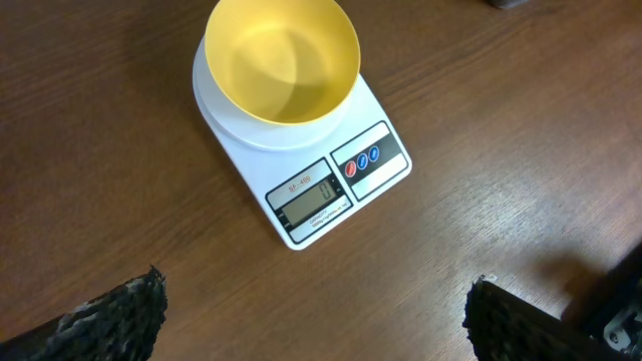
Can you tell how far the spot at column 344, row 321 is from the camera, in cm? Close to 32.0cm.
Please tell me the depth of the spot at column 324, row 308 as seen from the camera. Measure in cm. The camera is 31.7cm from the spot at column 324, row 308.
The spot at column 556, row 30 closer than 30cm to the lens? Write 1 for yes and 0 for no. 0
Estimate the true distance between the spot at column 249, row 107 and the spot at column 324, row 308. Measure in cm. Looks like 20.2cm.
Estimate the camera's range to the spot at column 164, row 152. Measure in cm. Estimated at 30.2cm.
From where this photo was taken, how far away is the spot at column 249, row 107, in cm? 28.2cm or so.
